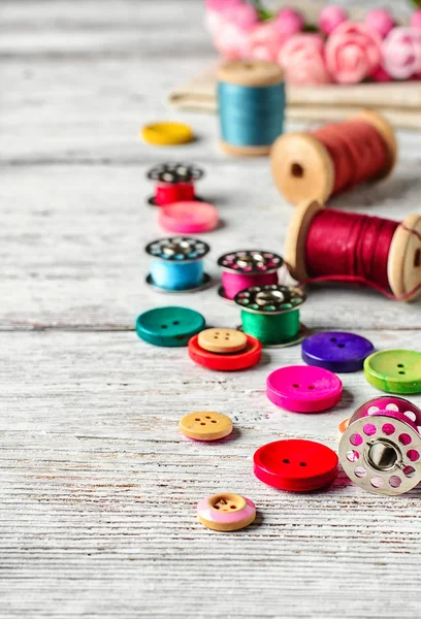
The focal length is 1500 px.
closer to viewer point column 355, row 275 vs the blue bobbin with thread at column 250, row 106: point column 355, row 275
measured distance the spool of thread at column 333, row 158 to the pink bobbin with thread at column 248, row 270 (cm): 8.1
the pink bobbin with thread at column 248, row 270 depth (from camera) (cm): 46.3
